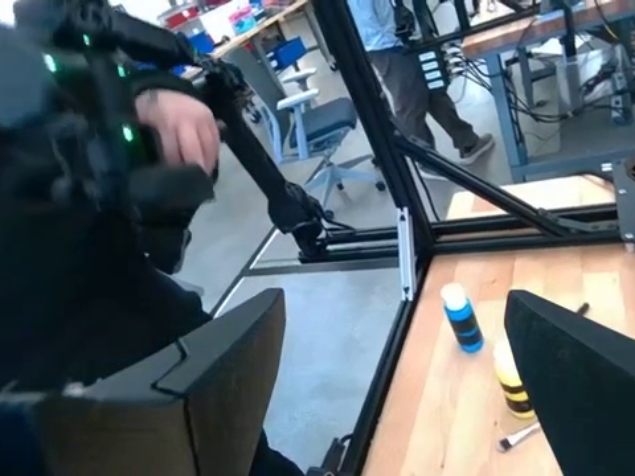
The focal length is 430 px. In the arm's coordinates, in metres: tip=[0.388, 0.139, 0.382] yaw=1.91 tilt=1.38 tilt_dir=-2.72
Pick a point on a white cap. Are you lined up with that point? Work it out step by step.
White cap: pixel (454, 295)
Where the gripper would land if it went straight down: below the image
Error right in the image ≈ -0.009 m
Error up in the image ≈ 0.328 m
Image right, in the arm's axes = (cos(yaw), sin(yaw)) = (cos(1.91), sin(1.91)) = (-0.333, 0.943)
Image up, in the arm's axes = (-sin(yaw), cos(yaw)) = (-0.943, -0.333)
Move = error right * image right + error up * image up = -0.009 * (-0.333, 0.943) + 0.328 * (-0.943, -0.333) = (-0.306, -0.118) m
Target = tip + move = (0.388, 0.139) + (-0.306, -0.118) = (0.082, 0.021) m
Distance to move = sqrt((-0.306)^2 + (-0.118)^2) = 0.328 m
Lined up (within 0.02 m)? 0.328 >= 0.02, so no
